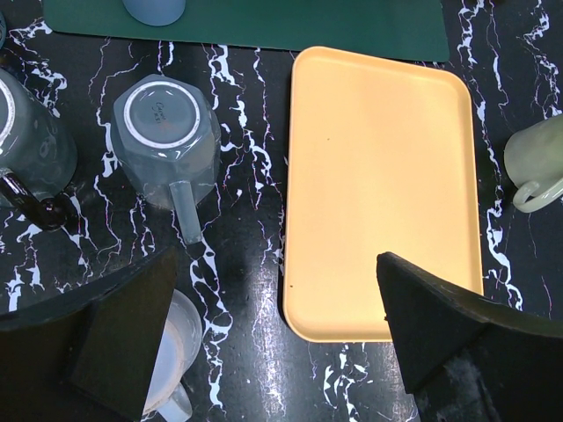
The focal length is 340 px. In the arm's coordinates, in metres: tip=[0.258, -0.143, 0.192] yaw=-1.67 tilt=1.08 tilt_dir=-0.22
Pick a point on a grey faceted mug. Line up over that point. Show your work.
Grey faceted mug: at (38, 149)
Spot straight below the gripper: (234, 270)
Error right in the image ≈ -0.151 m
Error up in the image ≈ 0.080 m
Image right, in the arm's axes = (cos(yaw), sin(yaw)) = (cos(-1.67), sin(-1.67)) = (-0.099, -0.995)
Image up, in the arm's axes = (-sin(yaw), cos(yaw)) = (0.995, -0.099)
Move = error right × image right + error up × image up = -0.151 × (-0.099, -0.995) + 0.080 × (0.995, -0.099) = (0.095, 0.142) m
Target = tip + move = (0.258, -0.143) + (0.095, 0.142) = (0.353, -0.001) m
Distance to move = √(0.095² + 0.142²) = 0.171 m
Lined up to begin with (within 0.02 m)? 0.171 ≥ 0.02, so no
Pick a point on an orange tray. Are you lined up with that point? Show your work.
Orange tray: at (382, 180)
Spot straight below the gripper: (234, 270)
Error right in the image ≈ 0.156 m
Error up in the image ≈ 0.101 m
Image right, in the arm's axes = (cos(yaw), sin(yaw)) = (cos(-1.67), sin(-1.67)) = (-0.099, -0.995)
Image up, in the arm's axes = (-sin(yaw), cos(yaw)) = (0.995, -0.099)
Move = error right × image right + error up × image up = 0.156 × (-0.099, -0.995) + 0.101 × (0.995, -0.099) = (0.085, -0.165) m
Target = tip + move = (0.258, -0.143) + (0.085, -0.165) = (0.343, -0.308) m
Distance to move = √(0.085² + (-0.165)²) = 0.186 m
Lined up (within 0.02 m)? 0.186 ≥ 0.02, so no
